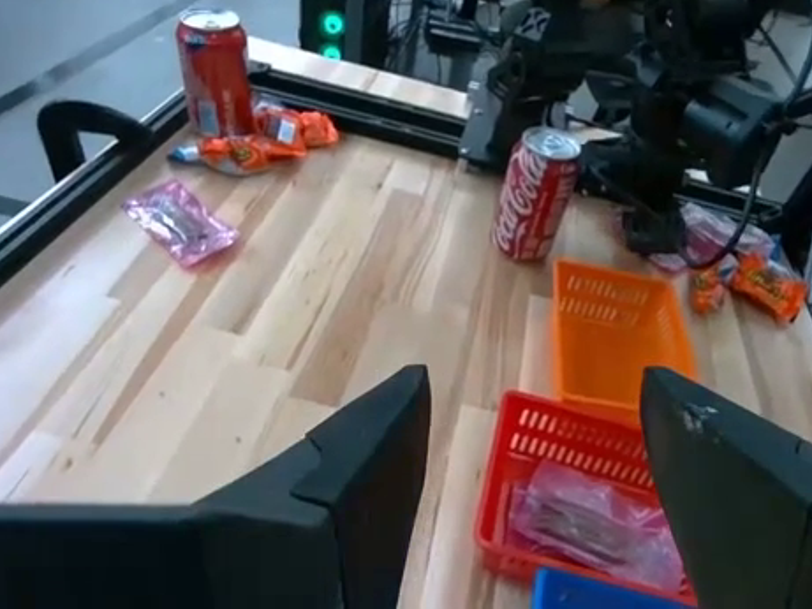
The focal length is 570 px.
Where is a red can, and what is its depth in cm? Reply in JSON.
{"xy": [210, 30], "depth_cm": 54.4}
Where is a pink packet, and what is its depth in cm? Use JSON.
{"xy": [166, 210], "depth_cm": 52.8}
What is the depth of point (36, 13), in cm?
245.4
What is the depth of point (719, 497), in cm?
7.7
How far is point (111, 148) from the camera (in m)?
0.551
